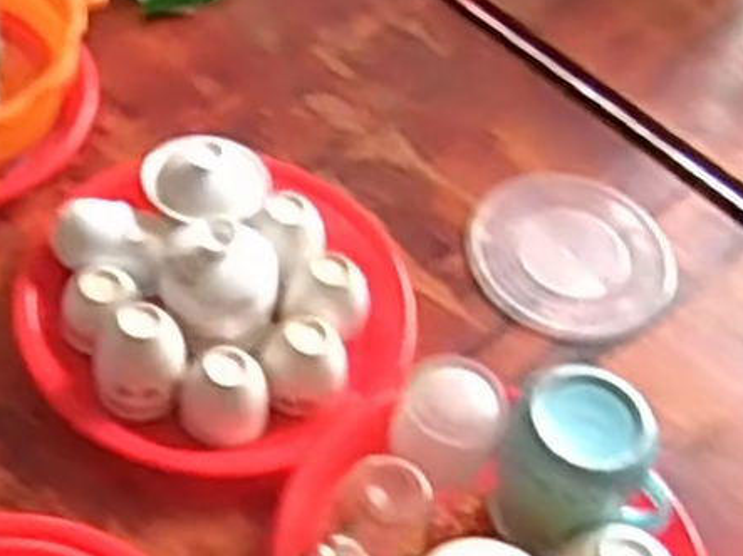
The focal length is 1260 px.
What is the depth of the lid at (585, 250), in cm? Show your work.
Endpoints: (465, 259), (676, 259)
Real size ≈ 15.2 cm
Size in pixels = 676 - 465 = 211 px
Depth = focal length · real size / size in pixels = 1260 · 15.2 / 211 = 90.8 cm
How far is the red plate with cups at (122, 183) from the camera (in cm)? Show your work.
Endpoints: (10, 319), (416, 319)
Real size ≈ 26.4 cm
Size in pixels = 416 - 10 = 406 px
Depth = focal length · real size / size in pixels = 1260 · 26.4 / 406 = 81.9 cm
